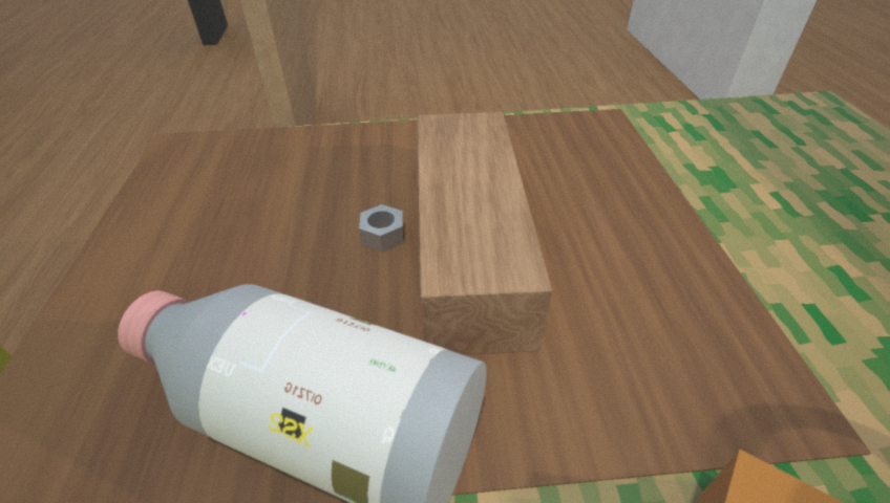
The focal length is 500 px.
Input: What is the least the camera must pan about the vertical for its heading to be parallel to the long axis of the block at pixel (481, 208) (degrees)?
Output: 2 deg
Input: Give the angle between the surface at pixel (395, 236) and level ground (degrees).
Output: 89 deg
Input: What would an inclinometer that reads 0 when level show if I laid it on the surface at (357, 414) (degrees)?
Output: 28 deg
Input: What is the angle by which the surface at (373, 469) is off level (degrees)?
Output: 57 deg
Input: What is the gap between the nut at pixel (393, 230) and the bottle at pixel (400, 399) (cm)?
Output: 7.9 cm
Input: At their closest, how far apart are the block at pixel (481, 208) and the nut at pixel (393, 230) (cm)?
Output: 1.1 cm
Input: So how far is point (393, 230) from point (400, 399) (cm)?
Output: 14.9 cm
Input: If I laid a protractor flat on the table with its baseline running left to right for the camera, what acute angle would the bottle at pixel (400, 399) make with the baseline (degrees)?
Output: 23 deg
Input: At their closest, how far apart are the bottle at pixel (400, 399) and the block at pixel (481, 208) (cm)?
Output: 1.8 cm
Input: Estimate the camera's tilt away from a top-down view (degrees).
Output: 47 deg
